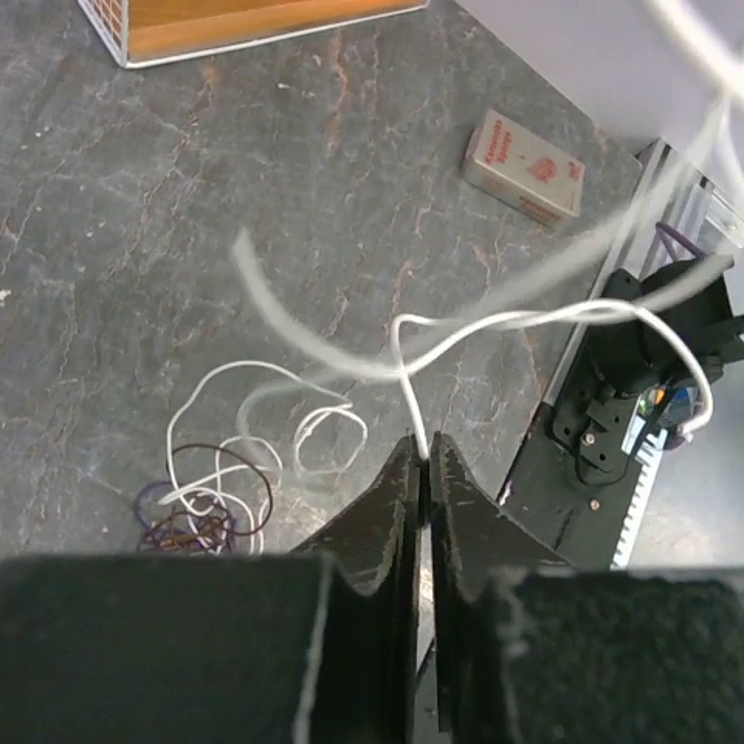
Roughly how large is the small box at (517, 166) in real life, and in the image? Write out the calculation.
Real size: about 11.8 cm
Edges: (470, 139), (580, 203)
Apparent size = sqrt((580 - 470)^2 + (203 - 139)^2) = 127 px
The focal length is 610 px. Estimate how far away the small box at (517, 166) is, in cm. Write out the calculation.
Distance = focal length * real size / apparent size = 610 * 11.8 / 127 = 56.7 cm
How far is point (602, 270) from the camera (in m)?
0.59
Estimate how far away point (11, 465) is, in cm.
34.2
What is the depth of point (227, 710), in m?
0.03
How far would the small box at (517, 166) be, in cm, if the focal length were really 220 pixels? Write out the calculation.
Distance = focal length * real size / apparent size = 220 * 11.8 / 127 = 20.4 cm
